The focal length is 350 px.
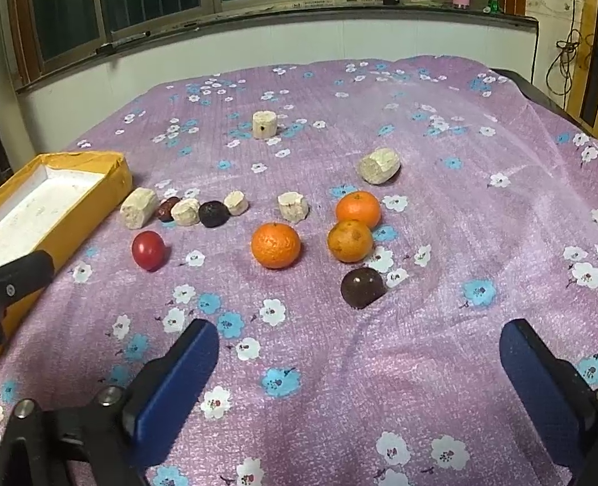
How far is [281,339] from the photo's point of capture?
0.678ft

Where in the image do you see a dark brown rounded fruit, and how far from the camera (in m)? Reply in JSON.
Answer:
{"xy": [362, 287], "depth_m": 0.210}

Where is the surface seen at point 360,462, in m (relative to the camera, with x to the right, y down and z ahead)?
(0.024, 0.102, 0.138)

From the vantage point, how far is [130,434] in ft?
0.20

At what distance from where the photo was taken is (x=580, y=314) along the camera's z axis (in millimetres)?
159

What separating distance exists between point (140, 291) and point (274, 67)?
634 millimetres

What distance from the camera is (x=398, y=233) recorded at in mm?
264

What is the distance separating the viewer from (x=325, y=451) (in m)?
0.14

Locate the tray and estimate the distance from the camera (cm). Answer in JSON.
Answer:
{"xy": [94, 192], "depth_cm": 31.7}

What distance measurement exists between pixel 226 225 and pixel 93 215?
15.6cm

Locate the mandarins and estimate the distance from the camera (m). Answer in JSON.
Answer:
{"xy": [275, 244], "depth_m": 0.239}

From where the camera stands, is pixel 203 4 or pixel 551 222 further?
pixel 203 4

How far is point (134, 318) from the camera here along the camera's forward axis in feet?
0.76

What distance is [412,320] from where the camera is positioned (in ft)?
0.65

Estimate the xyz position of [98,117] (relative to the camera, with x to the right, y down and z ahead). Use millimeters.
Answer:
(-1080, -623, 1543)

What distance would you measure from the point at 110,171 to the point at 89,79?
1563 millimetres

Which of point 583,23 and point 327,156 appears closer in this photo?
point 327,156

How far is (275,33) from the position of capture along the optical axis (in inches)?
47.50

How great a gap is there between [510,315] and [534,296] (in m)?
0.02

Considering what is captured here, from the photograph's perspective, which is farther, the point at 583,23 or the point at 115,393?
the point at 583,23
